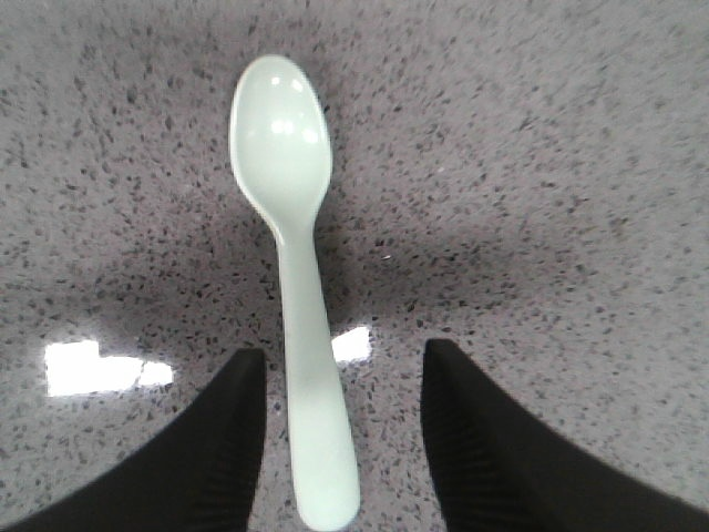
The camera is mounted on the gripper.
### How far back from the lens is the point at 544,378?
0.212 m

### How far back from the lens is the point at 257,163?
0.183 m

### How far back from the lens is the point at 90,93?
0.181 m

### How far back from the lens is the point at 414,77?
0.199 m

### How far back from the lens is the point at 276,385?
0.194 m

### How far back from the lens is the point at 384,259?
0.199 m

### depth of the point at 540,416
0.212 m

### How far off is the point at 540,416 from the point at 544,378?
0.015 m

